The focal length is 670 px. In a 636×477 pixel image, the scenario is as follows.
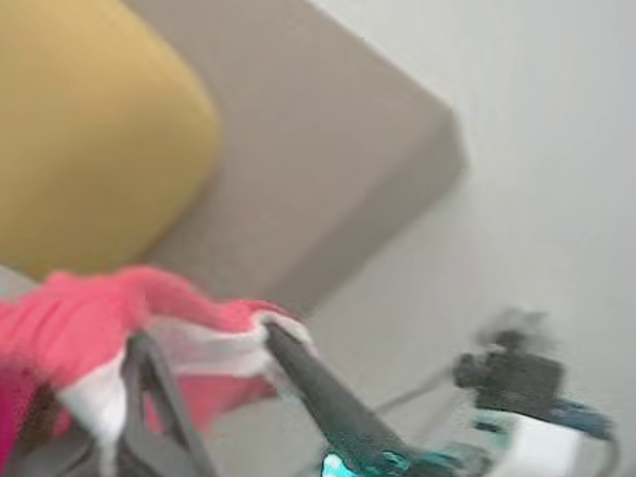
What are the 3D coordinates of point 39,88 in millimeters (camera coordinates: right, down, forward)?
(-347, -197, 816)

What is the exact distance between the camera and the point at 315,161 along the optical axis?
3.388 ft

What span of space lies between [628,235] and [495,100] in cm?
30.7

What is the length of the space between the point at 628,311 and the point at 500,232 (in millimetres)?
221

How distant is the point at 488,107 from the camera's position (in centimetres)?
133.3

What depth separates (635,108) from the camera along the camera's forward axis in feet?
4.207

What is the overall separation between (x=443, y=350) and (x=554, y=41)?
55.7cm

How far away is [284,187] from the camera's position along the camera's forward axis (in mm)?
1036

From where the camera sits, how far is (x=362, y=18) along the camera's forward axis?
4.627 feet

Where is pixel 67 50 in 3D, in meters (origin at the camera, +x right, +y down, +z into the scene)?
(-0.308, -0.243, 0.820)

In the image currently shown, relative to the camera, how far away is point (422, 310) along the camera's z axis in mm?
1285

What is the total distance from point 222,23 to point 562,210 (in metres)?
0.635

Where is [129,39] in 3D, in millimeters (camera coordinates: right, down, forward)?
(-234, -256, 847)

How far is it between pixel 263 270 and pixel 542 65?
2.078ft

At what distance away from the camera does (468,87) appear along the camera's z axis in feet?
4.415

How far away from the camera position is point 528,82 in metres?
1.326

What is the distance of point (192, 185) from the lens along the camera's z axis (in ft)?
3.350

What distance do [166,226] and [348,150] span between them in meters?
0.289
